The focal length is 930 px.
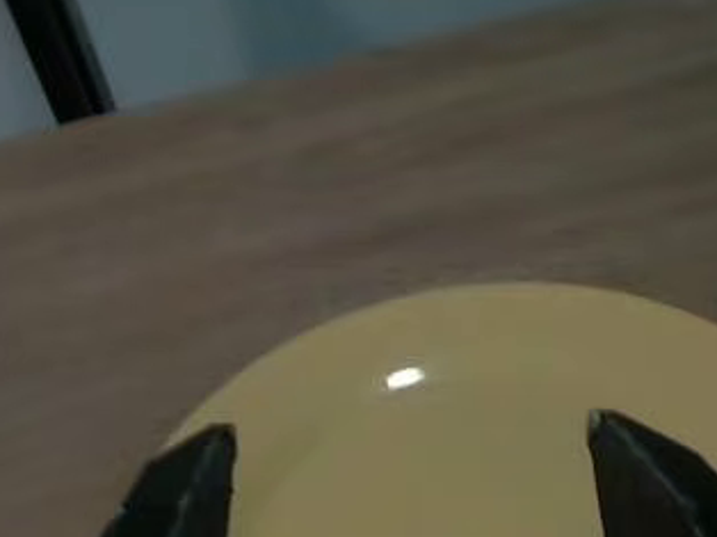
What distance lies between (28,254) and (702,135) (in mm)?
338

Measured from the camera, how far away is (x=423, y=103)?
0.546m

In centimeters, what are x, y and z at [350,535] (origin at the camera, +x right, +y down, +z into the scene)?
(-0.2, 7.8, 26.9)

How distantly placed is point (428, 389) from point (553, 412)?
4.4cm

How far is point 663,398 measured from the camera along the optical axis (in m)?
0.289

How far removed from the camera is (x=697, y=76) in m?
0.504

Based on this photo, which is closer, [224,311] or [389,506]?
[389,506]

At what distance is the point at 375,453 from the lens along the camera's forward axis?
0.297 metres

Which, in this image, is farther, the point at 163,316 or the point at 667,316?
the point at 163,316

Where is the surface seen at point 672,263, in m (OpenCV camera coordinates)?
(0.121, -0.001, 0.361)

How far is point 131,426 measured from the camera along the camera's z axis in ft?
1.113

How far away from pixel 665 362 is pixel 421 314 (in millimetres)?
88

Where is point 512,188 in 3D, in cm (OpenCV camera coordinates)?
(7.2, -3.7, 44.0)

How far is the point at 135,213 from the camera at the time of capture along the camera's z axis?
49.7 centimetres

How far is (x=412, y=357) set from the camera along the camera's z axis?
329 mm

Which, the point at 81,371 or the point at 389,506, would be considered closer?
the point at 389,506

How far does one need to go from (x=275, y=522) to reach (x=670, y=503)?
0.207m

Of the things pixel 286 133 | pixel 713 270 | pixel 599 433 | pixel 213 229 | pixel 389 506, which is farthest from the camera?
pixel 286 133

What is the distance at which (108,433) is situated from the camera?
339 millimetres

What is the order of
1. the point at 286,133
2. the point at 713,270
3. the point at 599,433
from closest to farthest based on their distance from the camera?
the point at 599,433 → the point at 713,270 → the point at 286,133

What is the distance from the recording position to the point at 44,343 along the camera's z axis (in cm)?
40.1

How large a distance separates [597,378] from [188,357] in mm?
161

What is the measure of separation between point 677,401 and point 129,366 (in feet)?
0.690
